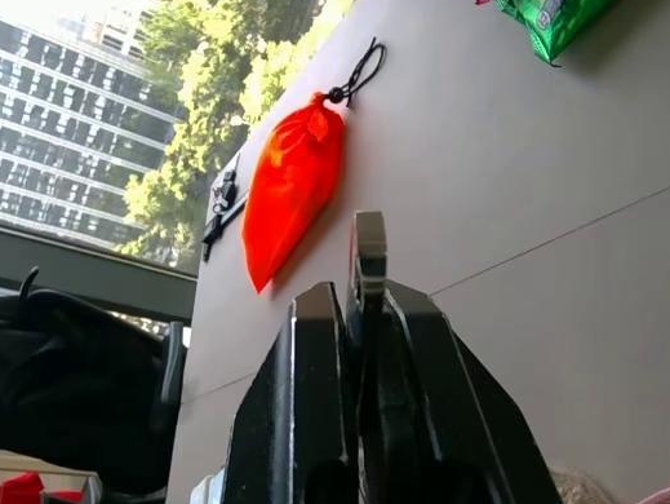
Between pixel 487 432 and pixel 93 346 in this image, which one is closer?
pixel 487 432

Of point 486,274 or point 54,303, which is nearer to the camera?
point 486,274

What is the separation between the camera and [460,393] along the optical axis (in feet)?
0.214

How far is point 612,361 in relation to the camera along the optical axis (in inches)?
9.08

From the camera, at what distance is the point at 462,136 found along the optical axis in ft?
1.190

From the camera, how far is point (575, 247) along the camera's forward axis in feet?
0.871

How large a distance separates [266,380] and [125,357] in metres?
0.982

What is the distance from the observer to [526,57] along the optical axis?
0.333 m

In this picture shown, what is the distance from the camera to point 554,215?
28.1 centimetres

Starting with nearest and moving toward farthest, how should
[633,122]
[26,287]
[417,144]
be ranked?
1. [633,122]
2. [417,144]
3. [26,287]

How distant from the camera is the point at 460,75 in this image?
0.385 meters

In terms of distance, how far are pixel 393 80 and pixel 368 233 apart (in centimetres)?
44.1

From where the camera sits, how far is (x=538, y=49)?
300 millimetres

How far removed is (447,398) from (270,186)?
46.7 cm

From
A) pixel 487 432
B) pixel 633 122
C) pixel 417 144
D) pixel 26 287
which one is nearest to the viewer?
pixel 487 432

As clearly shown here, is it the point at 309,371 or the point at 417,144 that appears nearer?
the point at 309,371

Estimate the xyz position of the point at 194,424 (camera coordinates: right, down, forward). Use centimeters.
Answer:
(-19.1, 23.5, 67.5)

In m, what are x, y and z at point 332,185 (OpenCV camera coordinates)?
(-0.003, -0.064, 0.505)

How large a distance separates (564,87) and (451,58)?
4.78 inches

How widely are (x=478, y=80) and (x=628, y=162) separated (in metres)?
0.139

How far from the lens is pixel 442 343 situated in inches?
2.84

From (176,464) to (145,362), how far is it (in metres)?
0.324

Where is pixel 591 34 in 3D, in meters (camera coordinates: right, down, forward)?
(0.144, -0.122, 0.297)
